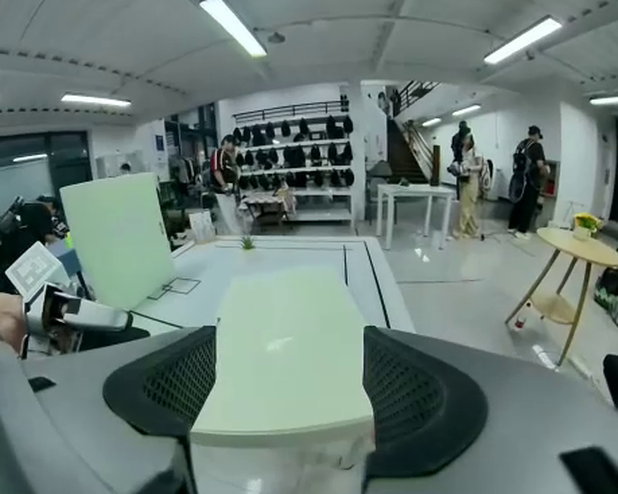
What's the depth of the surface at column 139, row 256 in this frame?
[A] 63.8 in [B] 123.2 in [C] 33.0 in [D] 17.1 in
[D]
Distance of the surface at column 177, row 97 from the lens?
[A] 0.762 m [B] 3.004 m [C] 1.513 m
[B]
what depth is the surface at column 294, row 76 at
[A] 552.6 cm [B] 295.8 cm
[B]
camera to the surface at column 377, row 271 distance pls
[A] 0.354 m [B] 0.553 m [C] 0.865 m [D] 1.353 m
[B]
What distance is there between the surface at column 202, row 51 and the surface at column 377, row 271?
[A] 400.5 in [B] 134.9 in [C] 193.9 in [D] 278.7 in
[B]
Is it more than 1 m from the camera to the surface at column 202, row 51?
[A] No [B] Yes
[B]
